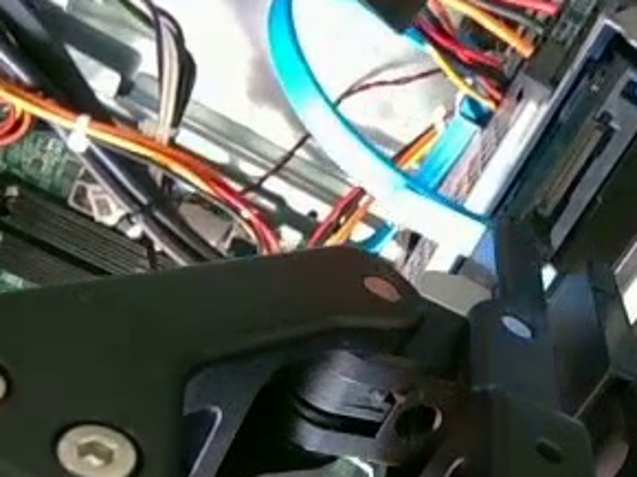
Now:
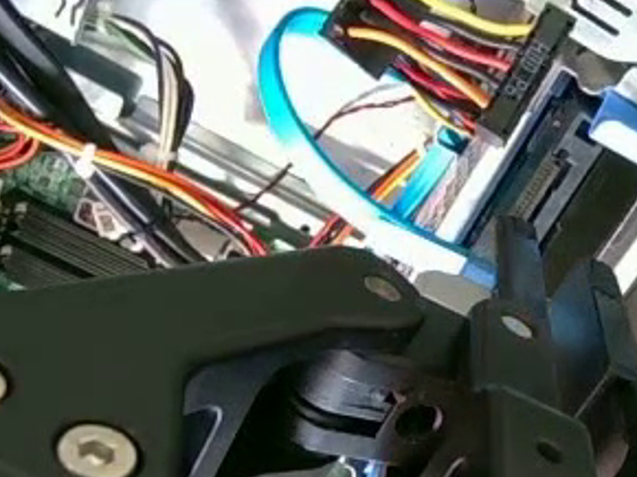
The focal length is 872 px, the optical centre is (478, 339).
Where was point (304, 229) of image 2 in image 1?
[311, 215]
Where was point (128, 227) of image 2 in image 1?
[126, 209]
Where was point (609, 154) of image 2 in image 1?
out of view
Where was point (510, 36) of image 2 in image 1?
out of view
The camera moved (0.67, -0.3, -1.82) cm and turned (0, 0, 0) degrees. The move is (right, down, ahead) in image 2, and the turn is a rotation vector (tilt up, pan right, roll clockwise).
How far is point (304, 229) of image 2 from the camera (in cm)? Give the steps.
In image 1: (311, 215)
Lens distortion: small
Without the rotation = (311, 215) rotated by (0, 0, 0) degrees = (311, 215)
Parallax in y = 215 − 229 = -14 px
Pixels from centre = 215 − 339 = -124 px
Depth = (focal length × move down − pixels from centre × move ahead) ÷ parallax = (872 × (-0.3) − (-124) × (-1.82)) ÷ (-14) = (-261.6 − 225.68) ÷ (-14) = -487.28 ÷ (-14) = 34.8 cm
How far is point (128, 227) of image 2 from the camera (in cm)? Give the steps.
In image 1: (126, 209)
Lens distortion: small
Without the rotation = (126, 209) rotated by (0, 0, 0) degrees = (126, 209)
Parallax in y = 209 − 227 = -18 px
Pixels from centre = 209 − 339 = -130 px
Depth = (focal length × move down − pixels from centre × move ahead) ÷ parallax = (872 × (-0.3) − (-130) × (-1.82)) ÷ (-18) = (-261.6 − 236.6) ÷ (-18) = -498.2 ÷ (-18) = 27.7 cm
